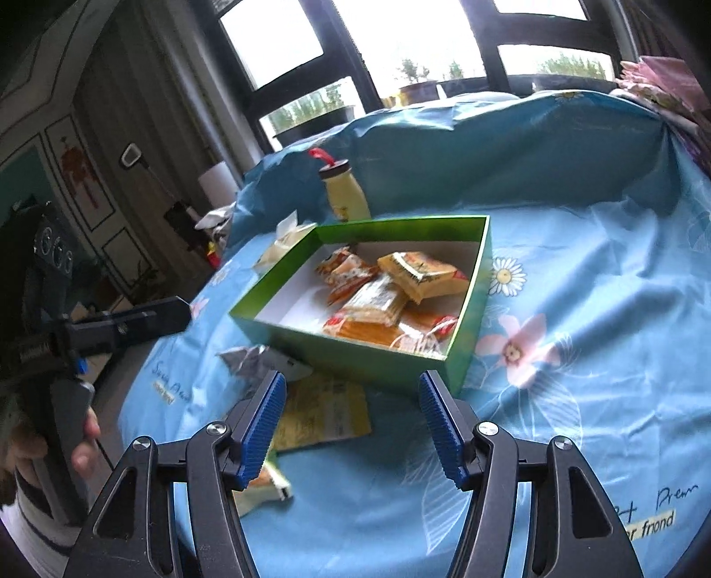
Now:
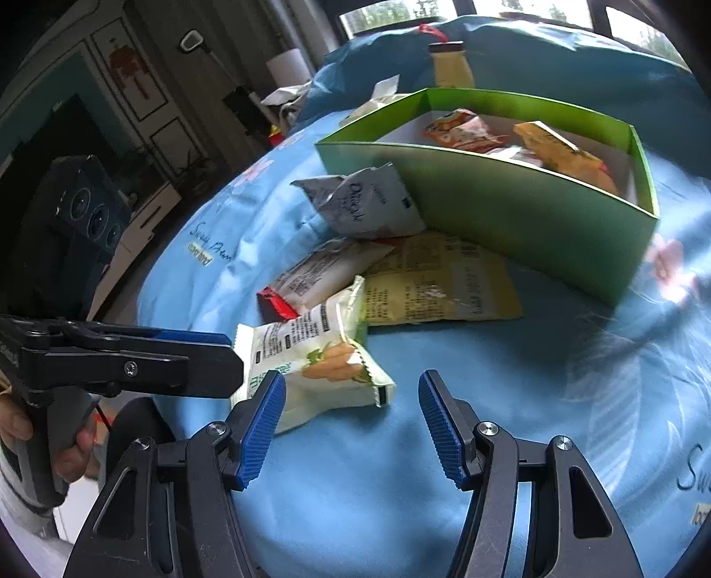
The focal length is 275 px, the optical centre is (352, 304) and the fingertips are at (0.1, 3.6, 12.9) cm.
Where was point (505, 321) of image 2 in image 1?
[359, 438]
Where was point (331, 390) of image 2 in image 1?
[258, 491]
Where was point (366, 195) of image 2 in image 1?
[261, 366]
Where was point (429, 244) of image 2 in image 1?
[312, 388]
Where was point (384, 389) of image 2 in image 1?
[285, 489]
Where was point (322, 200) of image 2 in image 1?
[237, 367]
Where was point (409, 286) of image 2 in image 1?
[297, 423]
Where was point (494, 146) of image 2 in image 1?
[365, 282]
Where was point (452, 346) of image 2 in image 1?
[326, 459]
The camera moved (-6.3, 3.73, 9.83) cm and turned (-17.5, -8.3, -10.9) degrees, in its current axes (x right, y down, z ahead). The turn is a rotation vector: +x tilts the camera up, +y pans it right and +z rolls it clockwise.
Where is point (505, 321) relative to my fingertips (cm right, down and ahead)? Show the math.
Match in image 1: (359, 438)
Lens distortion: too large to triangulate
Depth ~ 14.0 cm
Right of the camera ~ 8.7 cm
Down from the camera ~ 1.0 cm
From the fingertips = (right, down, depth) - fingertips = (8.7, 1.0, 14.0) - (0.1, 3.6, 12.9) = (8.6, -2.6, 1.1) cm
Between the fingers? no
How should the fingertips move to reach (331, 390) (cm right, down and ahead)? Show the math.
Match in image 1: (258, 491)
Lens distortion: too large to triangulate
Depth ~ 13.7 cm
Right of the camera = (x - centre x) * depth / focal length = (331 - 352) * 13.7 / 275 = -1.0 cm
Down from the camera = (y - centre y) * depth / focal length = (390 - 304) * 13.7 / 275 = 4.3 cm
From the fingertips = (right, down, depth) - fingertips = (-1.0, 4.3, 13.7) - (0.1, 3.6, 12.9) = (-1.1, 0.7, 0.8) cm
Between the fingers? maybe
